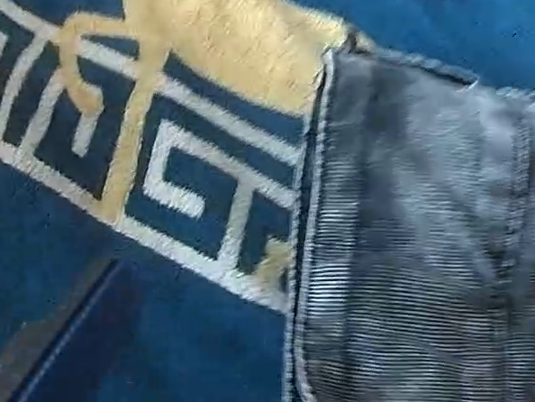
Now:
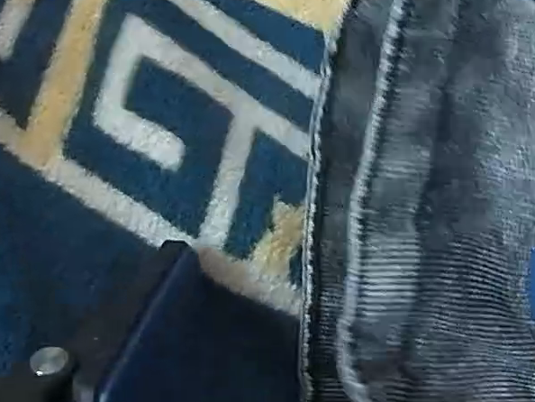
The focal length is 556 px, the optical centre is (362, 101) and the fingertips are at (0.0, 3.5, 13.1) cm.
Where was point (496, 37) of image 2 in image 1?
[398, 117]
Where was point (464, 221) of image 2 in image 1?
[390, 249]
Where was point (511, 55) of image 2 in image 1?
[411, 128]
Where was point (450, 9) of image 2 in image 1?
[362, 103]
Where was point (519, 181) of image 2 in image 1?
[432, 216]
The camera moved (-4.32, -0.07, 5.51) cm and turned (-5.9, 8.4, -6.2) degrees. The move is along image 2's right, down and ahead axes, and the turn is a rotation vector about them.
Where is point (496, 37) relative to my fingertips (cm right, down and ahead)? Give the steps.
In image 1: (398, 117)
Lens distortion: small
With the camera's turn undone = (398, 117) rotated by (5.9, -8.4, 6.2) degrees = (318, 59)
Shift in x = 318 - 496 = -178 px
Pixels from centre = 318 - 362 = -44 px
Depth = (focal length × move right - pixels from centre × move ahead) / shift = (556 × (-4.32) - (-44) × 5.51) / (-178) = (-2401.92 - (-242.44)) / (-178) = -2159.48 / (-178) = 12.1 cm
Right of the camera = (x - centre x) × depth / focal length = (496 - 362) × 12.1 / 556 = 2.9 cm
Down from the camera = (y - centre y) × depth / focal length = (37 - 101) × 12.1 / 556 = -1.4 cm
From the fingertips = (right, down, depth) - fingertips = (2.9, -1.4, 12.1) - (0.0, 3.5, 13.1) = (2.9, -4.9, -1.0) cm
Between the fingers? no
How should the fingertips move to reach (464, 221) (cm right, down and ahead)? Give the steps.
In image 1: (390, 249)
Lens distortion: small
With the camera's turn undone = (390, 249) rotated by (5.9, -8.4, 6.2) degrees = (296, 187)
Shift in x = 296 - 464 = -168 px
Pixels from centre = 296 - 362 = -66 px
Depth = (focal length × move right - pixels from centre × move ahead) / shift = (556 × (-4.32) - (-66) × 5.51) / (-168) = (-2401.92 - (-363.66)) / (-168) = -2038.26 / (-168) = 12.1 cm
Right of the camera = (x - centre x) × depth / focal length = (464 - 362) × 12.1 / 556 = 2.2 cm
Down from the camera = (y - centre y) × depth / focal length = (221 - 101) × 12.1 / 556 = 2.6 cm
From the fingertips = (right, down, depth) - fingertips = (2.2, 2.6, 12.1) - (0.0, 3.5, 13.1) = (2.2, -0.9, -1.0) cm
Between the fingers? maybe
